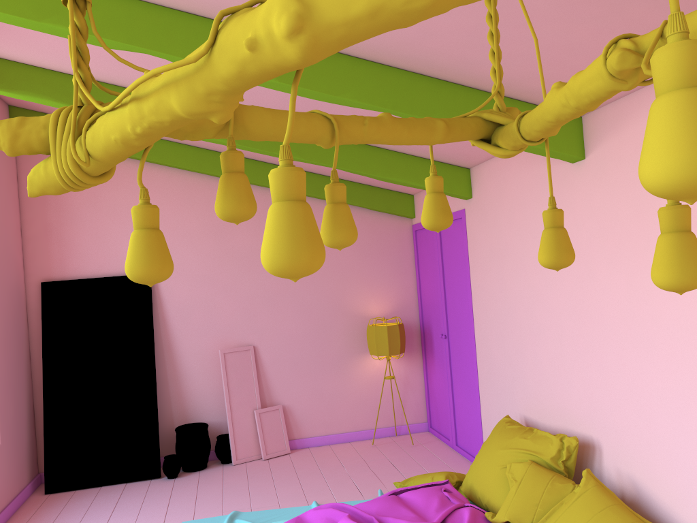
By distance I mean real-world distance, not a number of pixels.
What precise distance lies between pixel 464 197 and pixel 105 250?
4009 millimetres

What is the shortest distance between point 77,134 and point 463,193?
15.4ft

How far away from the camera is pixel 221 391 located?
277 inches

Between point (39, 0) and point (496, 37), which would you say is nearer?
point (496, 37)

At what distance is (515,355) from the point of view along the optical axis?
5.09m

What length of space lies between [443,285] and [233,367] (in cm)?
256

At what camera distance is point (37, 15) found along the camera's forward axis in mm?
3278

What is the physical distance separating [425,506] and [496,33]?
3310 millimetres

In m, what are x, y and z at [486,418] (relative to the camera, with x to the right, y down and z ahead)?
(1.32, 1.43, 5.77)

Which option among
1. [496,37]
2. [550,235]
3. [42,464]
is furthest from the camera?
[42,464]

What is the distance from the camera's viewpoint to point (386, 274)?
7.46 metres

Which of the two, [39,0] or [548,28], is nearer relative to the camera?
[548,28]

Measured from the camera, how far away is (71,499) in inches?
237

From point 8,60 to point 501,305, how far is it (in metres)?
4.59

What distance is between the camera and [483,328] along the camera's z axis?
5.68 m

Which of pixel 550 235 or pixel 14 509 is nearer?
pixel 550 235

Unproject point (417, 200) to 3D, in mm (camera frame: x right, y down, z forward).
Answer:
(834, -819, 7286)

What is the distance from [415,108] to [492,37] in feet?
5.78

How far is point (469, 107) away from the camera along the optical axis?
377 cm

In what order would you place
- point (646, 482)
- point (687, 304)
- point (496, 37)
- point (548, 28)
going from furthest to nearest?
point (646, 482) → point (687, 304) → point (548, 28) → point (496, 37)

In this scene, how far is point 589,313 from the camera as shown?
4.00 m

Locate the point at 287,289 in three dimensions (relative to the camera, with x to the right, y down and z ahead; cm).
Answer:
(-73, 25, 721)

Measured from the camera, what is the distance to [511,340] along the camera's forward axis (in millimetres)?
5139
